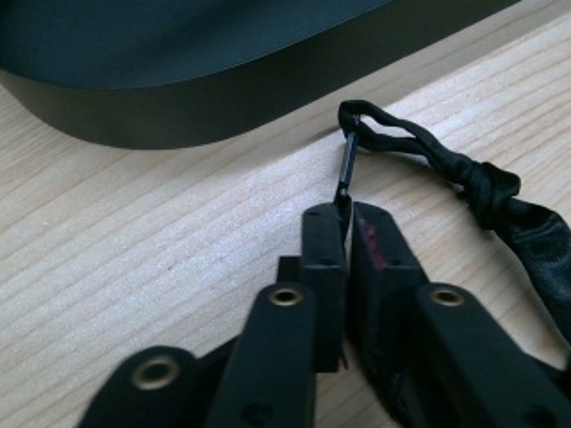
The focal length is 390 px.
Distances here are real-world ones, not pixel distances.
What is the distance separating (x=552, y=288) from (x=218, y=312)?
89 millimetres

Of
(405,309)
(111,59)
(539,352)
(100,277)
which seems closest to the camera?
(405,309)

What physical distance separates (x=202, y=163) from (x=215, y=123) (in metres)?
0.014

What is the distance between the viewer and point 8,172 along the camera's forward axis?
13.2cm

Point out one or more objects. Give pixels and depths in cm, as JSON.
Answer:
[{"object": "oval tray", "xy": [195, 107], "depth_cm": 11.3}]

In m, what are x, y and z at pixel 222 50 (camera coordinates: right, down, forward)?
(-0.023, -0.061, 0.145)

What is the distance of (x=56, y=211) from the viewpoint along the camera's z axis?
0.411 ft

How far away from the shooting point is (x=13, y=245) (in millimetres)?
122

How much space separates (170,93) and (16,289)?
2.86 inches

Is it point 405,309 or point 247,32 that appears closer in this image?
point 405,309

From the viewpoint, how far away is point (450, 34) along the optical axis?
14.3 cm

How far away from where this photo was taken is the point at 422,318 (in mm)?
65

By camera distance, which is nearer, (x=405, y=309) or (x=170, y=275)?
(x=405, y=309)

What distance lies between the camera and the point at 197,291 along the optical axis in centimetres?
11.2

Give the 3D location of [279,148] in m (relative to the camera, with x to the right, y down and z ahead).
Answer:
(-0.002, -0.022, 0.129)

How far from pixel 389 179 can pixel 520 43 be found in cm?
7.8

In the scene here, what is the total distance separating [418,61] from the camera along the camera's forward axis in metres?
0.140

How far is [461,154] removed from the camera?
0.116m
